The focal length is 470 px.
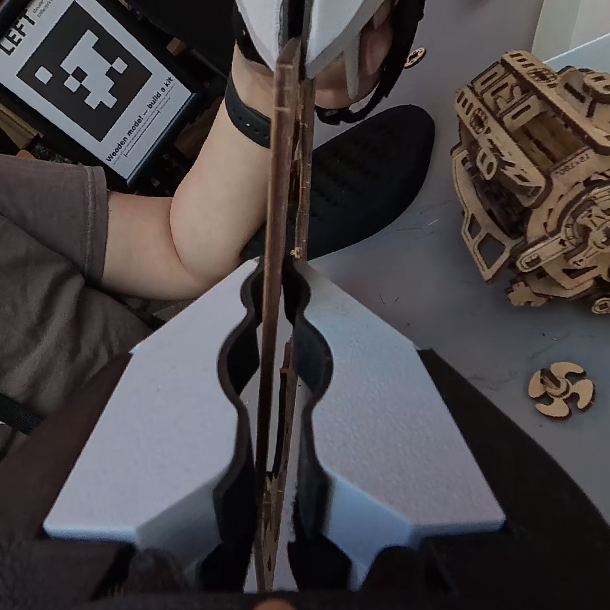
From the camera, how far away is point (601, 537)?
0.213 feet

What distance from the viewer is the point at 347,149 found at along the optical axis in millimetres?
381

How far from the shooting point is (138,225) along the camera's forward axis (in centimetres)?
43.7

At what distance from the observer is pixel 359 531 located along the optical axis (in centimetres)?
7.0

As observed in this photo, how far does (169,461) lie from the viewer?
0.072m

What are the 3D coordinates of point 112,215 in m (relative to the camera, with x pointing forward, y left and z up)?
(0.428, 0.180, 0.082)

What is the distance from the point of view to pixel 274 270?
105mm

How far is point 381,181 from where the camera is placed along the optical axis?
1.054 feet

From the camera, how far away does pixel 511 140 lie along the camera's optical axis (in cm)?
15.9

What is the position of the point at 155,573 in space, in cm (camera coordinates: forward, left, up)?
(5.8, 1.9, -3.3)

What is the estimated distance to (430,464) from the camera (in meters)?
0.074

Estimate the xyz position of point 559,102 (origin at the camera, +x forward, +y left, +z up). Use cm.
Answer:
(15.5, -8.0, 6.5)
